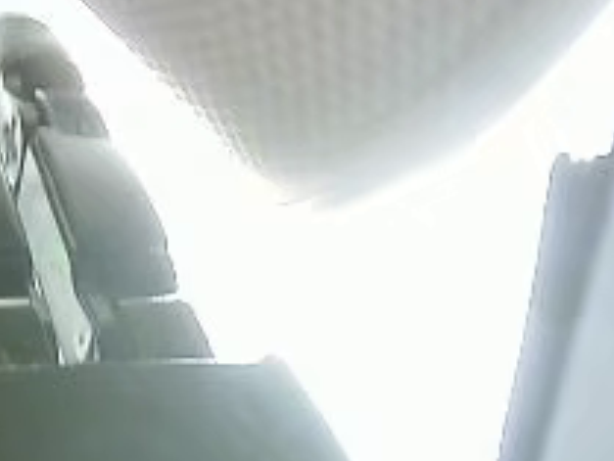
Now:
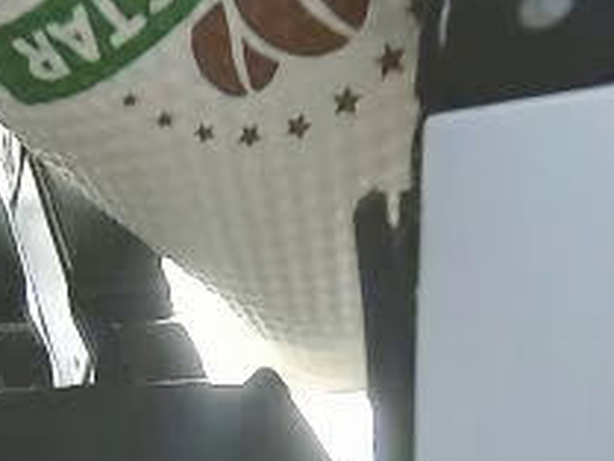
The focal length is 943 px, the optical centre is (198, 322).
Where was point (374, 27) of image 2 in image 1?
out of view
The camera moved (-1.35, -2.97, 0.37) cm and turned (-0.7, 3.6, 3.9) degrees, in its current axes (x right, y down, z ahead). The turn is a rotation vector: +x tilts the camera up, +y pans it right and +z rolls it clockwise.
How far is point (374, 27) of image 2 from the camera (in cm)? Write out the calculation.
Match in image 1: out of view, so can't triangulate
Depth by eye ≈ 9.6 cm
